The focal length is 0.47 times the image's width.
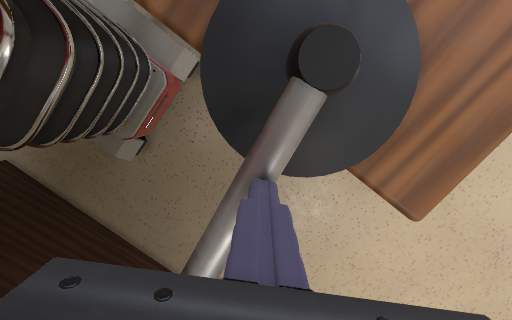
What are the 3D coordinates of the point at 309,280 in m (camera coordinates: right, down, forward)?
(0.266, 0.600, 1.252)

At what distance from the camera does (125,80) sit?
0.72 m

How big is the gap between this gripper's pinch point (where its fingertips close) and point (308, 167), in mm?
103

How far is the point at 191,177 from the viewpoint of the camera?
115.7 cm

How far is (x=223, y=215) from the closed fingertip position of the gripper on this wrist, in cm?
3.9

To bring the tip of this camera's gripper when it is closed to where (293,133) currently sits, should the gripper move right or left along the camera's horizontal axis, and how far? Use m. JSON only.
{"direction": "right", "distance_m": 0.024}

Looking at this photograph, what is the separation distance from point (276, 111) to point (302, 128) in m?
0.02

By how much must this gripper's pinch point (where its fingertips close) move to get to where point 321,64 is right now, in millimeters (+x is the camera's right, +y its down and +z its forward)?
(42, -96, -25)

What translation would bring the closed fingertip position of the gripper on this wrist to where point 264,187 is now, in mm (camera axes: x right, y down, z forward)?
(2, -7, -20)

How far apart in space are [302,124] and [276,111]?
0.02 metres

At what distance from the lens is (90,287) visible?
6.4cm

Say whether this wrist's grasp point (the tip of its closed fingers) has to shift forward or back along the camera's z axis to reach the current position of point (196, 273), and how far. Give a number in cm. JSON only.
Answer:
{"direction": "forward", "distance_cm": 2.0}

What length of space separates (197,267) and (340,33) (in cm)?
22.2

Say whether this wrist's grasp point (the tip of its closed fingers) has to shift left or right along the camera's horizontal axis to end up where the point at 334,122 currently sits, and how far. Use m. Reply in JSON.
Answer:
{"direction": "right", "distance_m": 0.077}

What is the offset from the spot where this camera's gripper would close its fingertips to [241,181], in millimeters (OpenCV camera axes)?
(-17, -10, 2)

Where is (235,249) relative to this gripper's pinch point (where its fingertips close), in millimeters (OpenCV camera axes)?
(-13, 10, -100)

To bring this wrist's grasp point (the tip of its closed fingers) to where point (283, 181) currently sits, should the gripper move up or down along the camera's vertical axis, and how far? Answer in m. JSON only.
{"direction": "down", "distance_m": 0.070}

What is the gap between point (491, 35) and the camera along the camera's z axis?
0.26 m

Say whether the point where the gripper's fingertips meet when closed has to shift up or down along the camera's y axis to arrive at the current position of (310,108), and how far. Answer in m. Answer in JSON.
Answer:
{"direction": "up", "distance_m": 0.067}

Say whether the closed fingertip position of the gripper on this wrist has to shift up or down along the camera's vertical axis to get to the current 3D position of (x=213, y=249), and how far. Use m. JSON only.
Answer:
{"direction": "down", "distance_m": 0.051}
